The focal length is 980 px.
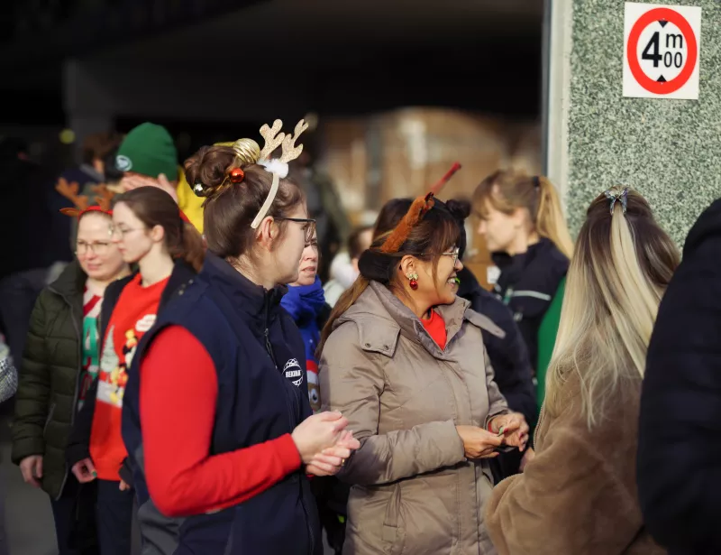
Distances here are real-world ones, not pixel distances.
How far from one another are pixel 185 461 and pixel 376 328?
3.95 feet

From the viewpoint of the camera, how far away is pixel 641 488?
1.71m

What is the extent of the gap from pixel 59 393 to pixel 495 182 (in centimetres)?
255

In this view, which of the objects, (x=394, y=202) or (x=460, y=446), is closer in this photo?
(x=460, y=446)

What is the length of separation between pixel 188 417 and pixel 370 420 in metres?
1.09

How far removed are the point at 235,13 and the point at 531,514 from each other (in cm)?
938

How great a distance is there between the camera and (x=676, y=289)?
5.63 feet

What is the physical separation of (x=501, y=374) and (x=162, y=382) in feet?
7.30

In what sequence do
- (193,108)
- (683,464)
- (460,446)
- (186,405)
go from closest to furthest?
(683,464) < (186,405) < (460,446) < (193,108)

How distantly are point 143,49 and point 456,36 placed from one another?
437 cm

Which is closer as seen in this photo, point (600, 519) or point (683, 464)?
point (683, 464)

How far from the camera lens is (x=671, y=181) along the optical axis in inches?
182

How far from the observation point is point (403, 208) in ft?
14.0

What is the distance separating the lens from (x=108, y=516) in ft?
13.7

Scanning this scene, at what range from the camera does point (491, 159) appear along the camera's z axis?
44.2 feet

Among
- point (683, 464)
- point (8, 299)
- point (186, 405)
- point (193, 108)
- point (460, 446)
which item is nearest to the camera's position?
point (683, 464)

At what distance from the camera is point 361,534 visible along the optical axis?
338 cm

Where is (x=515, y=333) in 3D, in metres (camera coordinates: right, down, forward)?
(0.67, 0.24, 4.23)

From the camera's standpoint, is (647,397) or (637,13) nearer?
(647,397)

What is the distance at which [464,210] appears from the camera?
3.81 m

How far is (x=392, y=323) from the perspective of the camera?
344 centimetres

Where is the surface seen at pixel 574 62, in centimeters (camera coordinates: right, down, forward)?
(100, -100, 458)

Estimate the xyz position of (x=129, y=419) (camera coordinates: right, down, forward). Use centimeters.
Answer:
(-58, 35, 245)
